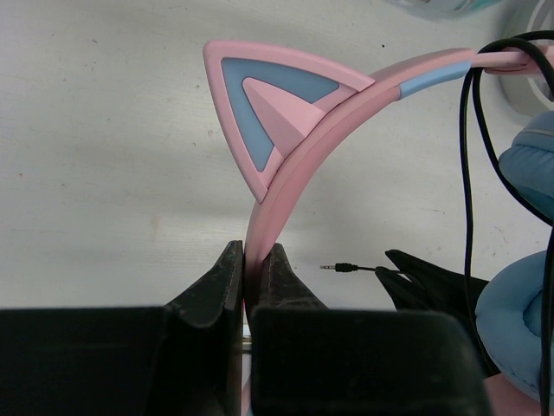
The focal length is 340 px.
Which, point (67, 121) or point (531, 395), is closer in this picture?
point (531, 395)

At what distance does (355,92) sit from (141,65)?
10.70 inches

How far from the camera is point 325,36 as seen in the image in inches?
14.11

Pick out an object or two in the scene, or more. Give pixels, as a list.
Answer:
- pink band (303,165)

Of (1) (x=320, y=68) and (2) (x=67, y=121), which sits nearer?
(1) (x=320, y=68)

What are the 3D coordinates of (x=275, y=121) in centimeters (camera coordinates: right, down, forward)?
(0.2, -2.8, 10.6)

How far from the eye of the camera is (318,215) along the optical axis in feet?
1.28

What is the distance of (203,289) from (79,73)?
29.3 centimetres

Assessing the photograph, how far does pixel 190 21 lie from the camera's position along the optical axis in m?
0.32

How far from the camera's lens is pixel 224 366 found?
0.07m

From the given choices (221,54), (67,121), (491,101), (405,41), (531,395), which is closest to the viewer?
(221,54)

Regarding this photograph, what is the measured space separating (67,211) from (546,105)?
539 millimetres

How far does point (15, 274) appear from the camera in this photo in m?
0.31

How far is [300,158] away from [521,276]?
0.496 feet

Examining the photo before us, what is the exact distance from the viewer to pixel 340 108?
4.09 inches

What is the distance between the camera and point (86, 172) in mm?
313

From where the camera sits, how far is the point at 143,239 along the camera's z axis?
337 mm

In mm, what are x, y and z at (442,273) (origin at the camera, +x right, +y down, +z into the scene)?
(127, 46, 248)
